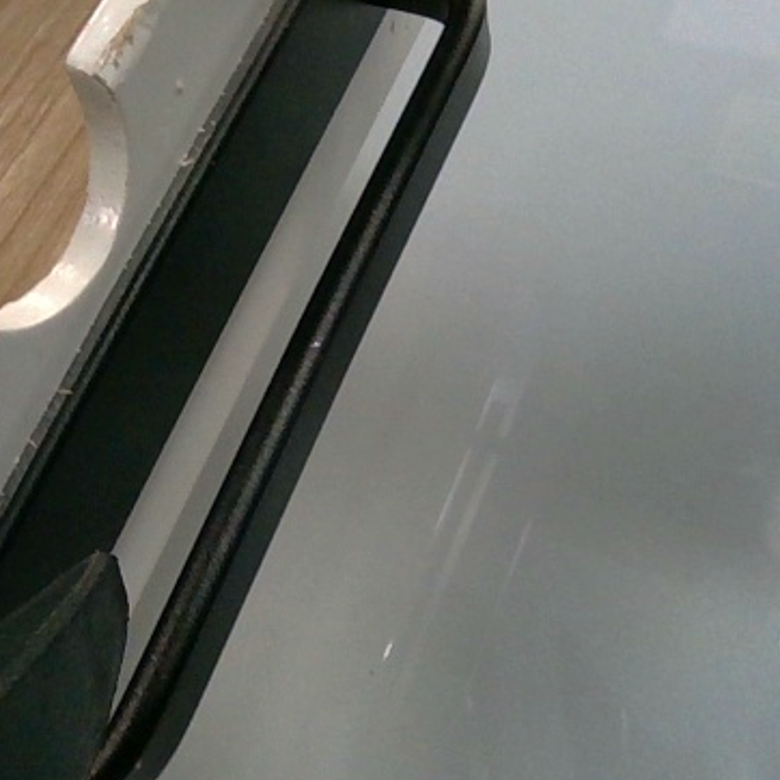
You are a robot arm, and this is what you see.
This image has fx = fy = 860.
From the camera's view, to catch the half-round notch at pixel <61, 205> before it topples sideways into the handle at pixel <319, 352>, put the support on its left or right side?
=> Right
Would moving the gripper left in the camera's view bring it closer to the half-round notch at pixel <61, 205>?
=> Yes
Were both items moved onto the same ray from the camera without changing their distances, which would be the occluder, the half-round notch at pixel <61, 205> or the handle at pixel <319, 352>?
=> The handle
